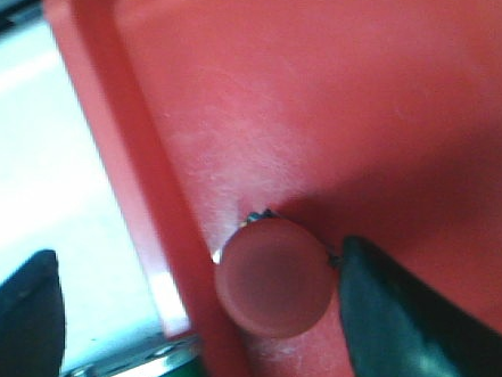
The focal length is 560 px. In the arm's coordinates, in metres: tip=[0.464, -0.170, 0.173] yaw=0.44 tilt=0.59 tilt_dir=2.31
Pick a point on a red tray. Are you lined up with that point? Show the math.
Red tray: at (328, 50)
Going straight down, the gripper lands at: (249, 272)
Error right in the picture: about 0.032 m
Error up in the picture: about 0.096 m
Picture right, in the arm's axes = (cos(yaw), sin(yaw)) = (cos(0.44), sin(0.44)) = (0.905, 0.426)
Picture up, in the arm's axes = (-sin(yaw), cos(yaw)) = (-0.426, 0.905)
Move = error right * picture right + error up * picture up = 0.032 * (0.905, 0.426) + 0.096 * (-0.426, 0.905) = (-0.012, 0.101) m
Target = tip + move = (0.464, -0.170) + (-0.012, 0.101) = (0.452, -0.069) m
Length of the move = sqrt((-0.012)^2 + 0.101^2) = 0.102 m
Lined up (within 0.02 m)? 0.102 >= 0.02, so no
